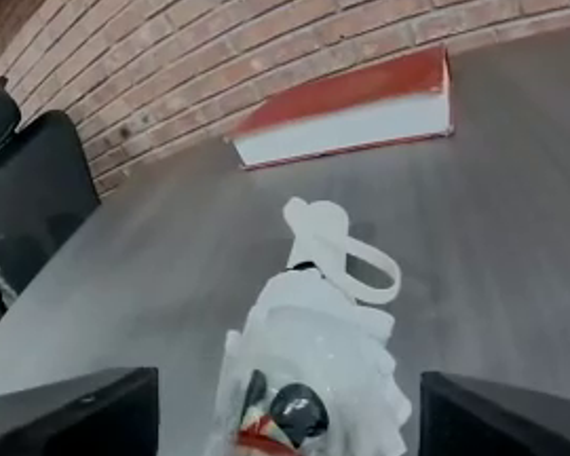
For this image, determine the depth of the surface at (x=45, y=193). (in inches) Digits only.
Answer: 29.8
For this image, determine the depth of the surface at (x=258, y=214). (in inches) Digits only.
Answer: 13.1
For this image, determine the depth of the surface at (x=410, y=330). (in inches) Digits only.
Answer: 6.5
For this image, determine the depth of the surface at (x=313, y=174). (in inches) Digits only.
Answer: 13.8
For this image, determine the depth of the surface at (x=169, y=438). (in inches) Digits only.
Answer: 6.7
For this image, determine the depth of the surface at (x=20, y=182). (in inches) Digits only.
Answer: 29.0
